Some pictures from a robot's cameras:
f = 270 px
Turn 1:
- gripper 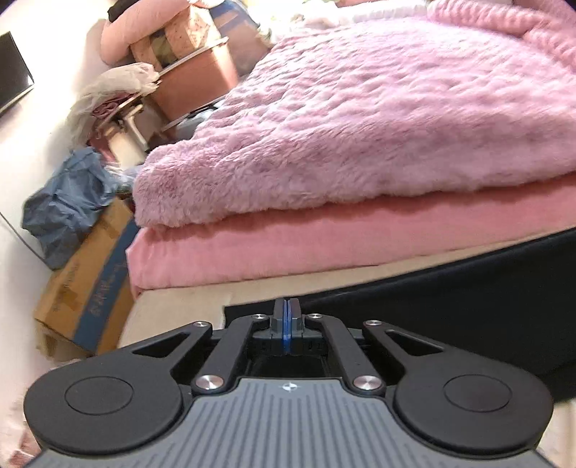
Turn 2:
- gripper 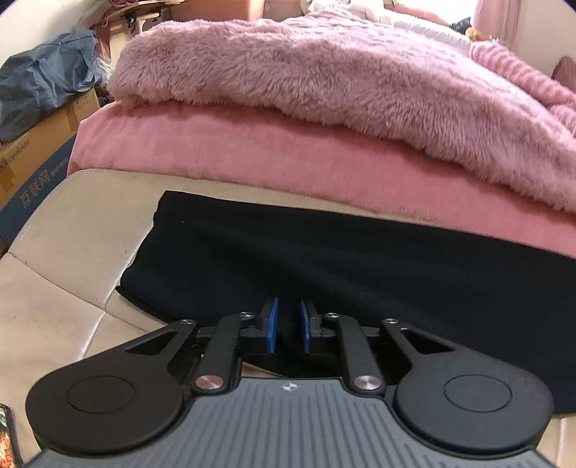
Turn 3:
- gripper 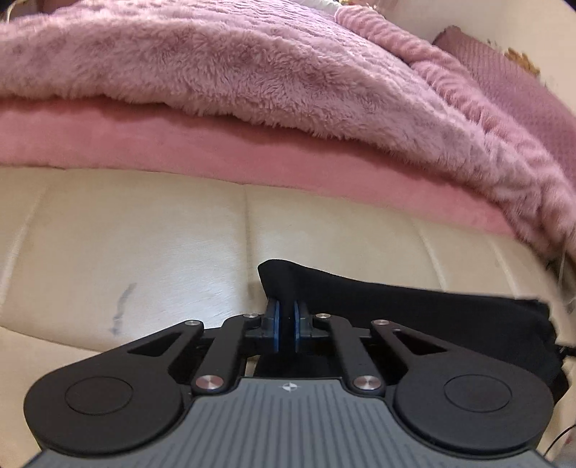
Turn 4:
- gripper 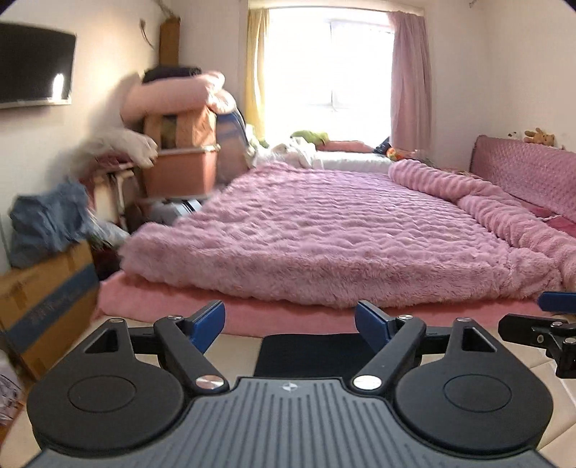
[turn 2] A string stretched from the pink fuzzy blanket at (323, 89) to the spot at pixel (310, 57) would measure 4.0cm.
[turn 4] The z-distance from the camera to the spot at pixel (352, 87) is 227.3cm.
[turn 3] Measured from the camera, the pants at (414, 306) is 18.2cm away.
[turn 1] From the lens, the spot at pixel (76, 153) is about 85.5cm away.
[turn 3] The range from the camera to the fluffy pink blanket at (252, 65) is 23.4cm.
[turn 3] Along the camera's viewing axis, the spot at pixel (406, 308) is 18.1cm out.
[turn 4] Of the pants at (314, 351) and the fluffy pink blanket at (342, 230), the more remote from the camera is the fluffy pink blanket.
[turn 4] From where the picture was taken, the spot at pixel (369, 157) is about 226.2cm away.
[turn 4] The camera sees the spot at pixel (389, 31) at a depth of 192.1cm.
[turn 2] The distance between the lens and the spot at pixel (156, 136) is 27.8cm.
